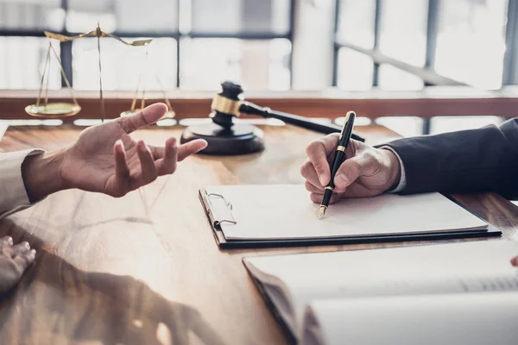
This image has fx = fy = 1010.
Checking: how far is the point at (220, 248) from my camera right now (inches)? 40.1 in
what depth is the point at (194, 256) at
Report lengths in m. 1.001 m
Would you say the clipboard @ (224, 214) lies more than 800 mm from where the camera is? yes
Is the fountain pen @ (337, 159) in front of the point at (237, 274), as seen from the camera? no
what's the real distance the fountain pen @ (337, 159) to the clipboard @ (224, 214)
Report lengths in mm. 148 mm
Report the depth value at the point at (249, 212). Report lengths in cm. 109.3 cm
